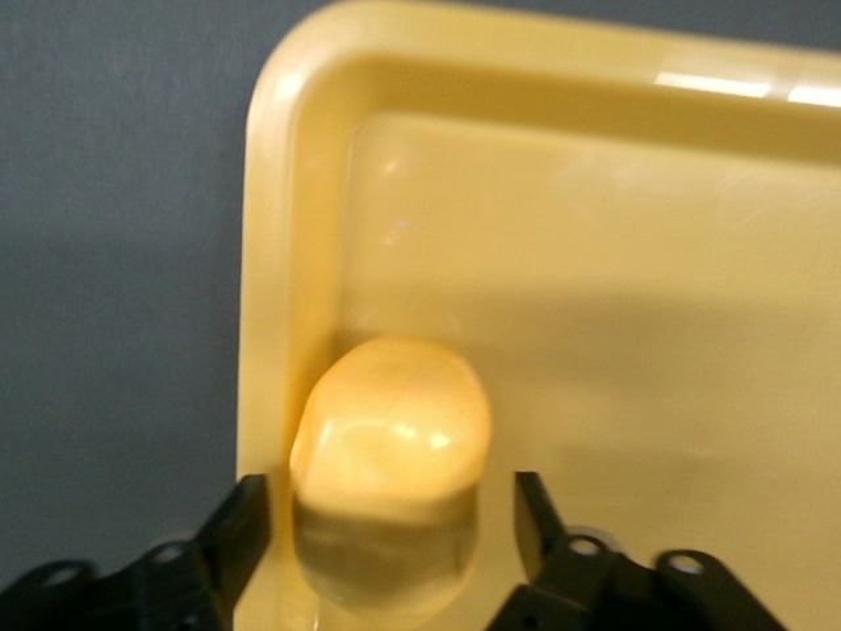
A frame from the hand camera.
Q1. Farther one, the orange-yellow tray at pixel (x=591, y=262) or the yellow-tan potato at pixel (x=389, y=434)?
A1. the orange-yellow tray

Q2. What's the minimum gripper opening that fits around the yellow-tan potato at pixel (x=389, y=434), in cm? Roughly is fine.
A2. about 6 cm

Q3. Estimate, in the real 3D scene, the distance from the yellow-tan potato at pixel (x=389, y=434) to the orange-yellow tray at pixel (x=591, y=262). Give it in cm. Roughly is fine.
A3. about 9 cm

